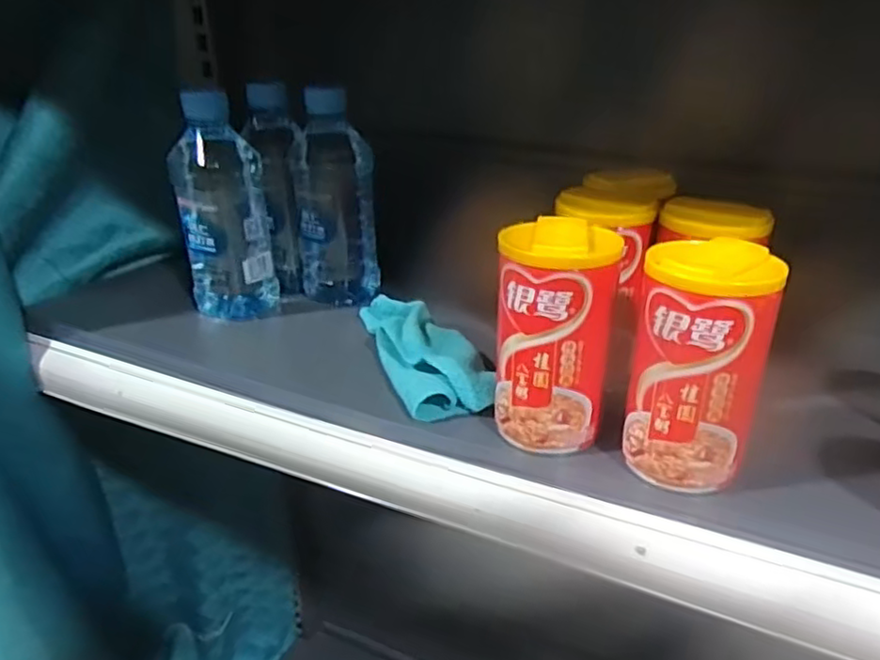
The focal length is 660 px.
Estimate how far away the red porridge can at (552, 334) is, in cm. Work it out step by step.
Opposite edges: (561, 216), (556, 454)
Real size ~ 13.4 cm
Size in pixels = sqrt((561 - 556)**2 + (454 - 216)**2) = 238 px
Depth = focal length * real size / size in pixels = 660 * 13.4 / 238 = 37.2 cm
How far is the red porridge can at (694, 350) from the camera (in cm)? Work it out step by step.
Opposite edges: (724, 238), (686, 493)
Real size ~ 13.4 cm
Size in pixels = sqrt((724 - 686)**2 + (493 - 238)**2) = 258 px
Depth = focal length * real size / size in pixels = 660 * 13.4 / 258 = 34.3 cm
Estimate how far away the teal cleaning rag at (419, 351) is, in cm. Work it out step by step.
Opposite edges: (377, 295), (468, 415)
Real size ~ 10.7 cm
Size in pixels = sqrt((468 - 377)**2 + (415 - 295)**2) = 151 px
Depth = focal length * real size / size in pixels = 660 * 10.7 / 151 = 46.8 cm
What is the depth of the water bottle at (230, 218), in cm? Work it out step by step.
Opposite edges: (202, 88), (241, 321)
Real size ~ 18.7 cm
Size in pixels = sqrt((241 - 202)**2 + (321 - 88)**2) = 236 px
Depth = focal length * real size / size in pixels = 660 * 18.7 / 236 = 52.3 cm
